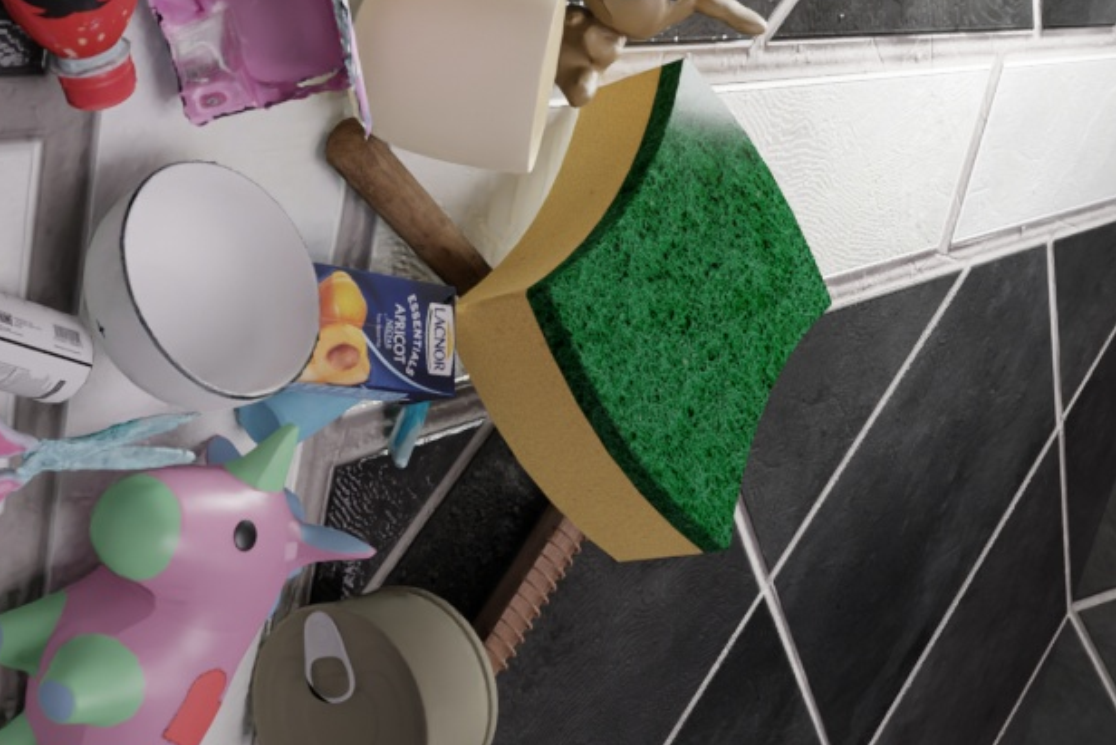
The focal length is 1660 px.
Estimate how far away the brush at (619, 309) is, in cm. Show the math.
Opposite edges: (758, 150), (546, 496)
True span parallel to the image plane ~ 23.7 cm
Span in the image = sqrt((758 - 546)**2 + (496 - 150)**2) = 406 px
Distance = focal length * true span / span in the image = 1660 * 23.7 / 406 = 96.9 cm
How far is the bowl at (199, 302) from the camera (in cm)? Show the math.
Opposite edges: (199, 160), (199, 412)
True span parallel to the image plane ~ 11.5 cm
Span in the image = 412 - 160 = 252 px
Distance = focal length * true span / span in the image = 1660 * 11.5 / 252 = 75.8 cm
